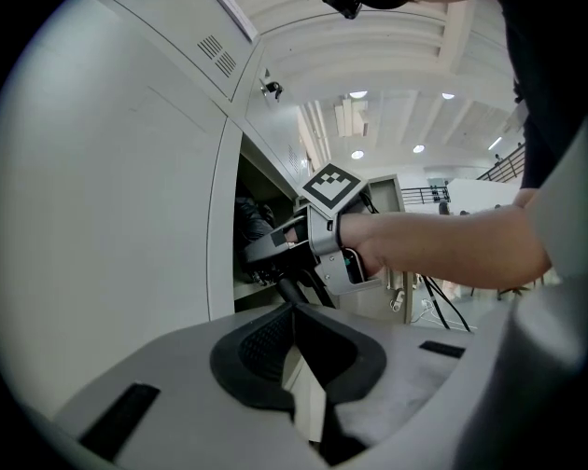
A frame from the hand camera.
Would you say the umbrella located at 248,222 lies more than 0.1 meters from where the camera is? (yes/no)
=> Yes
Would you say pixel 309,120 lies more than 8.3 meters from where the camera is? (yes/no)
=> No
Would you say pixel 246,151 lies more than 0.13 meters from where the camera is? (yes/no)
=> Yes
Would you say pixel 377,168 lies more than 3 meters from where the camera is? (yes/no)
=> Yes
Would you say pixel 384,160 lies more than 3 meters from where the camera is? (yes/no)
=> Yes
Would you say pixel 341,210 lies more than 0.1 meters from where the camera is? (yes/no)
=> Yes
